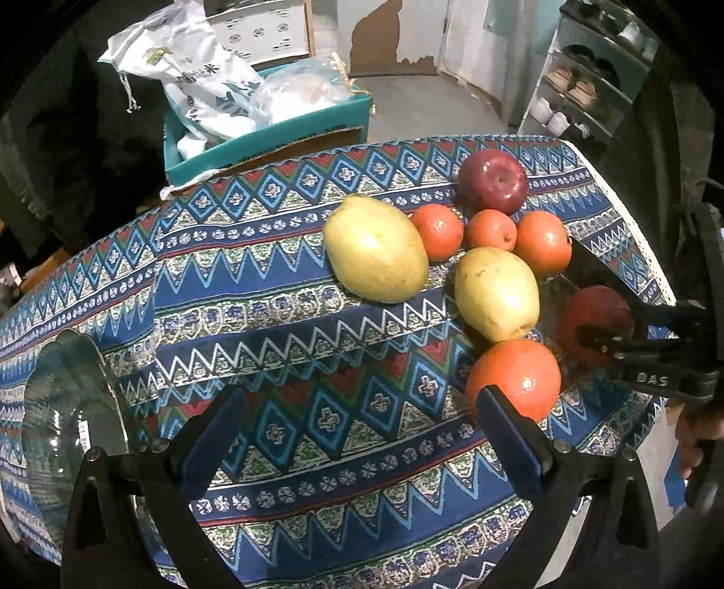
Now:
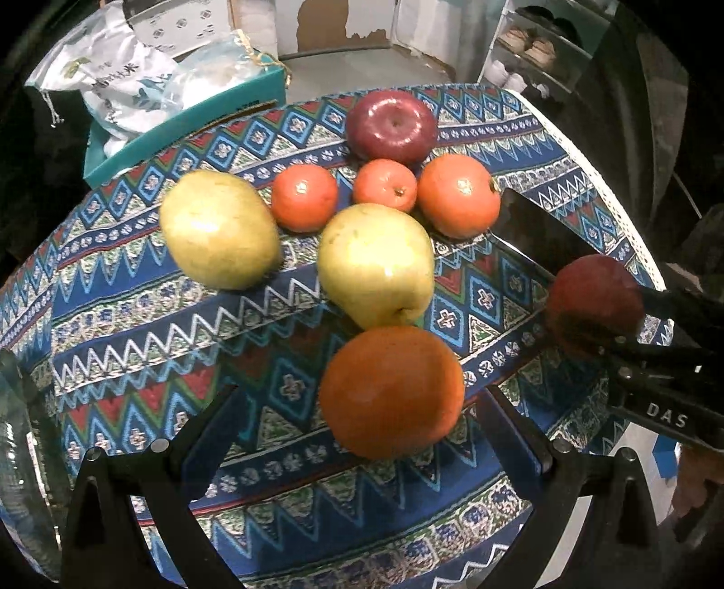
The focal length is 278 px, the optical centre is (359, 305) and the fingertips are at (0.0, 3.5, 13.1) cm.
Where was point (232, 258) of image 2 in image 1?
[405, 278]
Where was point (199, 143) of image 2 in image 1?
[321, 162]
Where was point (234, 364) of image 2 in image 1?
[377, 366]
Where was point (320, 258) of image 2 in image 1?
[460, 285]
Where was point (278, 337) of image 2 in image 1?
[416, 345]
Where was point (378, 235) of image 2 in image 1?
[511, 275]
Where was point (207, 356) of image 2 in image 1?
[353, 359]
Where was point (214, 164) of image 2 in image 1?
[340, 185]
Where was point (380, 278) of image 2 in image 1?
[514, 305]
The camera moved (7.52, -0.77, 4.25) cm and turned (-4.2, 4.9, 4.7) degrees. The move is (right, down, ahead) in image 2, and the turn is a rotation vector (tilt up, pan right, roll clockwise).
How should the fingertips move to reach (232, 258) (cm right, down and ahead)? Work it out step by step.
In image 1: (405, 278)
Lens distortion: too large to triangulate
Depth by eye ≈ 12.9 cm
Right of the camera ≈ -6.4 cm
Down from the camera ≈ -2.4 cm
From the fingertips = (right, down, depth) − fingertips = (-6.4, -2.4, 12.9) − (0.0, 3.5, 13.1) = (-6.4, -5.9, -0.2) cm
Between the fingers? no
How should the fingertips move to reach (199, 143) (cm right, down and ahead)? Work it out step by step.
In image 1: (321, 162)
Lens distortion: too large to triangulate
Depth by eye ≈ 19.0 cm
Right of the camera ≈ -14.6 cm
Down from the camera ≈ -14.8 cm
From the fingertips = (right, down, depth) − fingertips = (-14.6, -14.8, 19.0) − (0.0, 3.5, 13.1) = (-14.6, -18.3, 5.9) cm
Between the fingers? no
